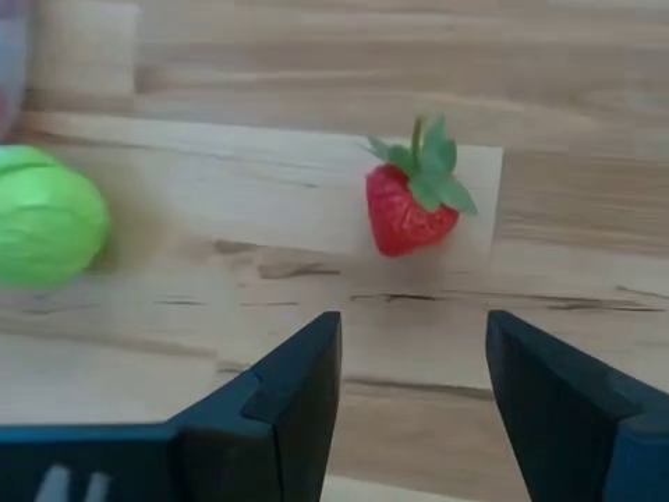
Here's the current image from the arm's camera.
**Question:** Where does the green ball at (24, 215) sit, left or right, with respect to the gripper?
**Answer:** left

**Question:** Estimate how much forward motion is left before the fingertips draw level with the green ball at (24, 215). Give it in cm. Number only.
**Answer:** 4.6

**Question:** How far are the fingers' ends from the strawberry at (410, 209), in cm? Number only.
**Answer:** 4.5

